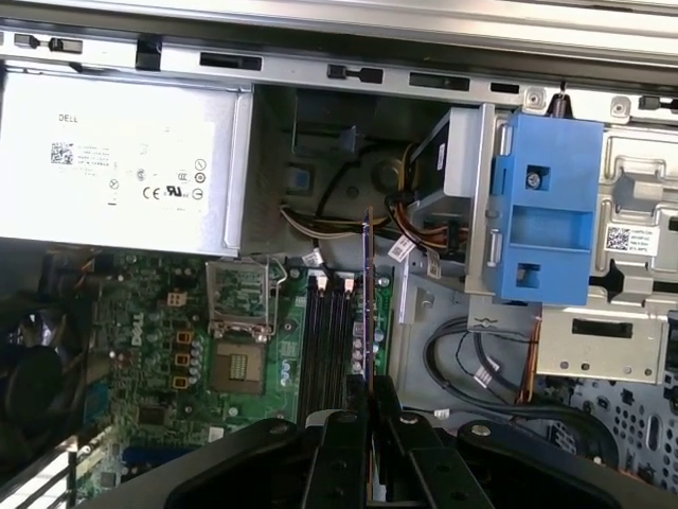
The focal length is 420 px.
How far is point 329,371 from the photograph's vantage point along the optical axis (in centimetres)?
33.5

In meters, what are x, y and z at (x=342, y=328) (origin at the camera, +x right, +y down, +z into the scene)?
(0.002, 0.055, 0.333)

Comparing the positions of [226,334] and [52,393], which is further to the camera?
[226,334]

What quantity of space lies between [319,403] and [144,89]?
0.253m

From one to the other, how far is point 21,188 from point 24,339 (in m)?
0.091

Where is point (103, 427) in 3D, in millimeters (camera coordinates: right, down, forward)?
(-194, 139, 341)

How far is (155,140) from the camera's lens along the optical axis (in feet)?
0.632

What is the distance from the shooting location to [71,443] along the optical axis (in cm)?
31.7

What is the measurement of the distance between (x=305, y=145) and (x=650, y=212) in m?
0.165

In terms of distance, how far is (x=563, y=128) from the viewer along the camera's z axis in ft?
0.600

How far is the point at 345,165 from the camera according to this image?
1.130 ft

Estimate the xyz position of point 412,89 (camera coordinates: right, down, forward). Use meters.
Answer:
(0.032, -0.075, 0.185)

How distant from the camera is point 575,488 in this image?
0.271ft

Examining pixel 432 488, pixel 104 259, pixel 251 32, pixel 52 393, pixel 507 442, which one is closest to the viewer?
pixel 432 488

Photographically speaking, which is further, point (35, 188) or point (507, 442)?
point (35, 188)

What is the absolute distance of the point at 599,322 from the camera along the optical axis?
19.5cm

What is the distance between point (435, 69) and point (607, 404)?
25.9cm

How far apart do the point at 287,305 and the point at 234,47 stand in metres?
0.205

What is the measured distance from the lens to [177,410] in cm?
34.1

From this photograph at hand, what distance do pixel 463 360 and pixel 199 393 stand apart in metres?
0.221

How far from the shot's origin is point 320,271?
1.100ft

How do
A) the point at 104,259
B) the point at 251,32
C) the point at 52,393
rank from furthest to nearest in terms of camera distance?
the point at 104,259, the point at 52,393, the point at 251,32

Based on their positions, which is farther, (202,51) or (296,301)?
(296,301)
